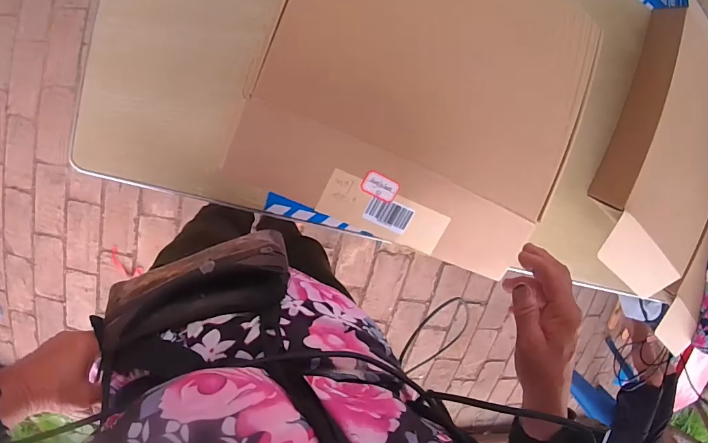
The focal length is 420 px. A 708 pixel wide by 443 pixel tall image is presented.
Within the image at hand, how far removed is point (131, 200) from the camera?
3.748ft

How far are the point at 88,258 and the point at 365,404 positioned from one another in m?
1.247

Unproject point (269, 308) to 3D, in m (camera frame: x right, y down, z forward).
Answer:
(-0.067, 0.071, 0.335)

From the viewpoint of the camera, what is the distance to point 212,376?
0.740ft

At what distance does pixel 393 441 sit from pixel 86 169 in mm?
435

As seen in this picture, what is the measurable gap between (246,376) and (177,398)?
43 mm

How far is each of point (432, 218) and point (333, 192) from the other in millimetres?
111

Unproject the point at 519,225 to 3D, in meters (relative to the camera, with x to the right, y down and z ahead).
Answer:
(0.199, 0.007, 0.477)

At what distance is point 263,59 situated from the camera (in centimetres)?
35.7

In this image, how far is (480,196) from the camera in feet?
1.473

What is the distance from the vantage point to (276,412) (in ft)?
0.704

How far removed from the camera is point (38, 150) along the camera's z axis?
1034mm

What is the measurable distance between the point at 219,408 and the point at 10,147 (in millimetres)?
1342

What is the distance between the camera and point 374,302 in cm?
143.8

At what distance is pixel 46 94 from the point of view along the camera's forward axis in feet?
3.257

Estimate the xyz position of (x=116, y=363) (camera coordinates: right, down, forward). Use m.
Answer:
(-0.198, 0.128, 0.309)

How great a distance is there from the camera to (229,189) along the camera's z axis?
0.441 m
